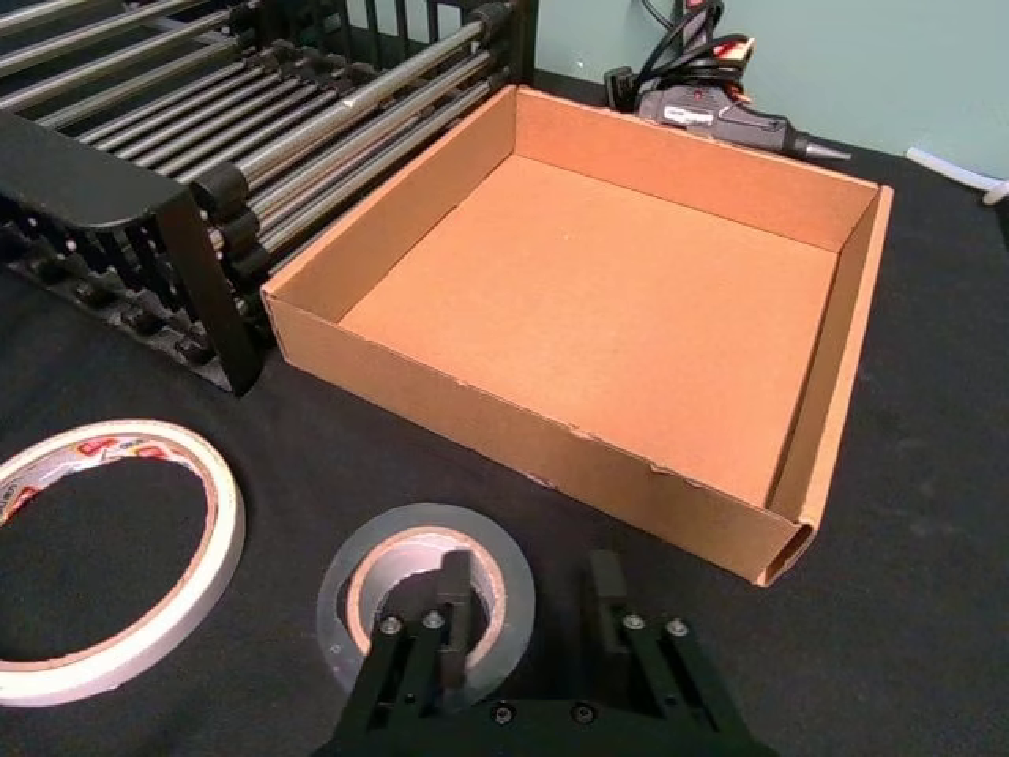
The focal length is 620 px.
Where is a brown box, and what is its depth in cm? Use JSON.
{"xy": [402, 371], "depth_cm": 21.5}
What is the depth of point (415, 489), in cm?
21.8
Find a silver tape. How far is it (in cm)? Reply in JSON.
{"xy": [355, 592], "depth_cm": 18.4}
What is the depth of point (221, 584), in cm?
19.0
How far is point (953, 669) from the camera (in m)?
0.184
